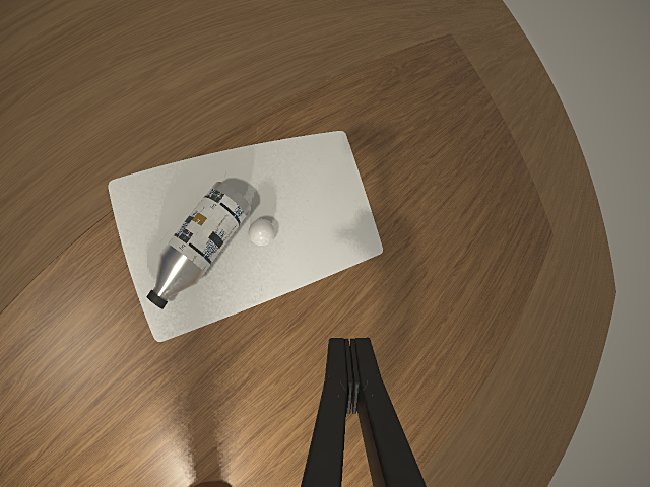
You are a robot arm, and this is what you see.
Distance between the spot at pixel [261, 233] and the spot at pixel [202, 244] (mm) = 100
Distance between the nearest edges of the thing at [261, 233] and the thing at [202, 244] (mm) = 16
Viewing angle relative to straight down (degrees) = 28
